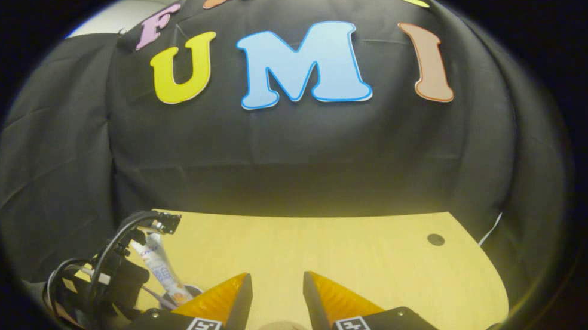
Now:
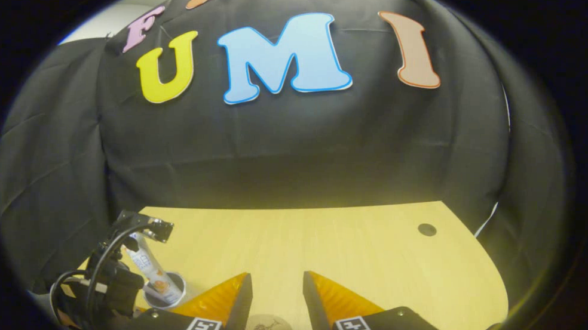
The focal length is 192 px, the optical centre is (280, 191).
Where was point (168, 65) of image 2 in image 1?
[184, 65]
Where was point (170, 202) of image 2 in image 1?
[178, 206]
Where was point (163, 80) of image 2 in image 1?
[178, 81]
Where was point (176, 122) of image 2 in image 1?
[190, 124]
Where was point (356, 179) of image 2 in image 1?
[369, 190]
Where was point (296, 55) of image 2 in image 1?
[317, 64]
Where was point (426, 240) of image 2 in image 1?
[434, 250]
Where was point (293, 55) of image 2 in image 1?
[315, 64]
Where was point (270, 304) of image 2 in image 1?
[288, 311]
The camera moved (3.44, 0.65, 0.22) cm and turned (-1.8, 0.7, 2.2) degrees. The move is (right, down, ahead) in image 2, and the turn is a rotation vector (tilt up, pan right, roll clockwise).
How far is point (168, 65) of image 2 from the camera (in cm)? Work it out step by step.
Match in image 1: (184, 65)
Lens distortion: too large to triangulate
Depth ≈ 44.6 cm
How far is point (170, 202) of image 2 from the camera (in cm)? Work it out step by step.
Match in image 1: (178, 206)
Lens distortion: too large to triangulate
Depth ≈ 71.3 cm
